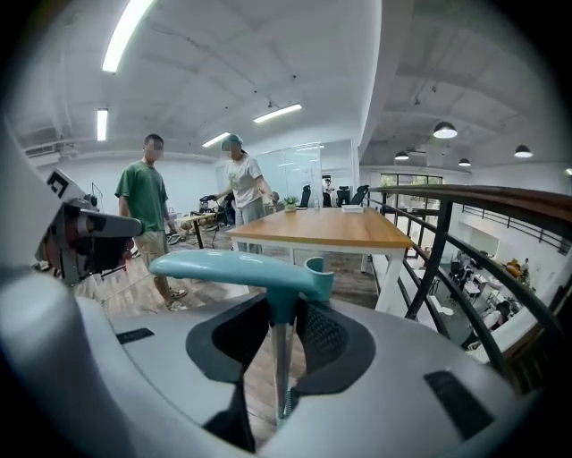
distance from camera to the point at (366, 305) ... 0.99 metres
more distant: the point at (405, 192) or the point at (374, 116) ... The point at (374, 116)
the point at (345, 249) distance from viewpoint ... 0.57 metres
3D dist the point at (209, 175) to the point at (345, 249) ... 6.45 metres
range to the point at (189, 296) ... 1.24 metres
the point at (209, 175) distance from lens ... 5.33 metres
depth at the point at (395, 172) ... 4.86 metres
